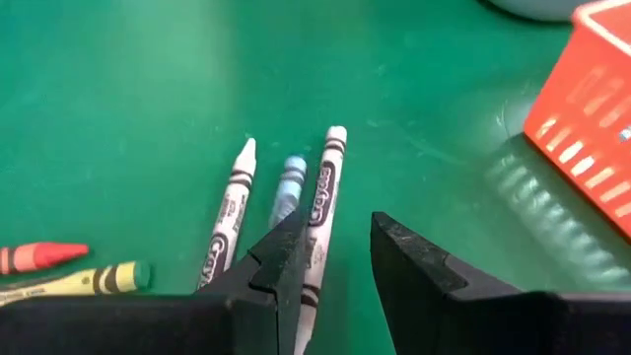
Which answer, right or left, is the mistaken side of the gripper where the white crayon at pixel x=227, y=227 sits in the camera view?
Answer: Right.
If the camera swivels sideways, in which direction, right or left, does the orange basket at pixel x=577, y=127 get centred before it is lost?
Answer: Right.
